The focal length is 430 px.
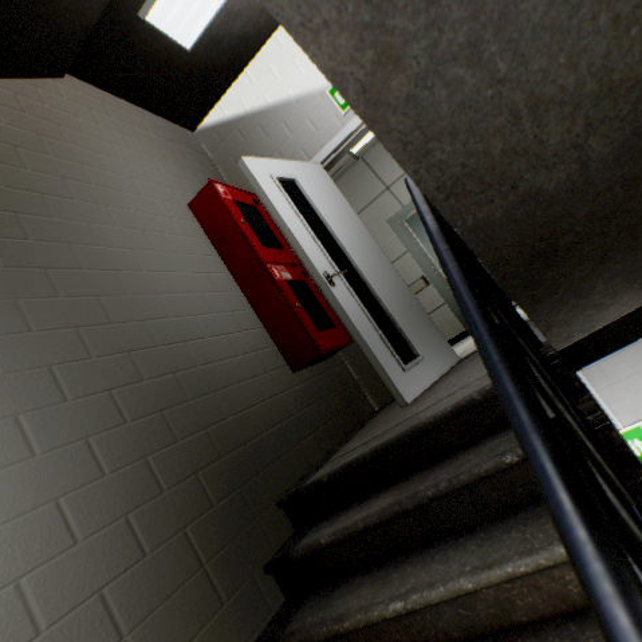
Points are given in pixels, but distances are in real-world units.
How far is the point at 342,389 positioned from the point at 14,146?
8.99 ft

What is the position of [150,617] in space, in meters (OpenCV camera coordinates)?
(-0.59, 1.02, 1.41)

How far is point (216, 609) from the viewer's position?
63.6 inches

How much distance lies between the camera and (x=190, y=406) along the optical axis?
2138 millimetres

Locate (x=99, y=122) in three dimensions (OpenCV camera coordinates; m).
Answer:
(-1.63, -1.45, 3.09)

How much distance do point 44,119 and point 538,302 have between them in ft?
9.65

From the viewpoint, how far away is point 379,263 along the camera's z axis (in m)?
3.53

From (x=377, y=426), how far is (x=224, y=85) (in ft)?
11.6

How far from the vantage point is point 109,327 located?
202cm

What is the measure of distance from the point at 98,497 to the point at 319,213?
249 cm

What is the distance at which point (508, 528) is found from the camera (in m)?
1.38

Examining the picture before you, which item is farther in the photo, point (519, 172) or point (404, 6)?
point (519, 172)

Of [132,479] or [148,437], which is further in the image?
[148,437]

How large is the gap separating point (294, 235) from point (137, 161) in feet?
4.47

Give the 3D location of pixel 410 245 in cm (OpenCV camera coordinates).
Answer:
(138, -116, 685)

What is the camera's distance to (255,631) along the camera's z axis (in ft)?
5.54

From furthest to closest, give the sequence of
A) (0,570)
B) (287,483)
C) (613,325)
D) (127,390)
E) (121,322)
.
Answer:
(287,483)
(121,322)
(127,390)
(613,325)
(0,570)

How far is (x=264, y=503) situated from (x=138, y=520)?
2.35 ft

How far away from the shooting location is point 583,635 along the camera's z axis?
1078mm

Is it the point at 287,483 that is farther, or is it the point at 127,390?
the point at 287,483

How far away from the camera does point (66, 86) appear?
3025mm

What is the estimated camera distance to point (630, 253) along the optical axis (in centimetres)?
122

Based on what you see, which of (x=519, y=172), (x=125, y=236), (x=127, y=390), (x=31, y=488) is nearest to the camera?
(x=519, y=172)
